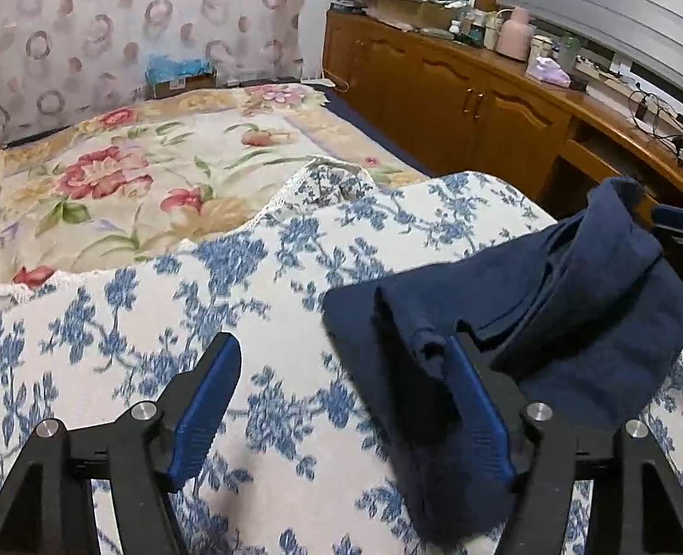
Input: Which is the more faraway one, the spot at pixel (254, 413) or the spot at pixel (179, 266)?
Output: spot at pixel (179, 266)
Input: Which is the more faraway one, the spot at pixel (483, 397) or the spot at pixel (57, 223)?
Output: spot at pixel (57, 223)
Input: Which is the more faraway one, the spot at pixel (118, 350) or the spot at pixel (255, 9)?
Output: spot at pixel (255, 9)
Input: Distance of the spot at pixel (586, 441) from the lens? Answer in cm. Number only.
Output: 6.6
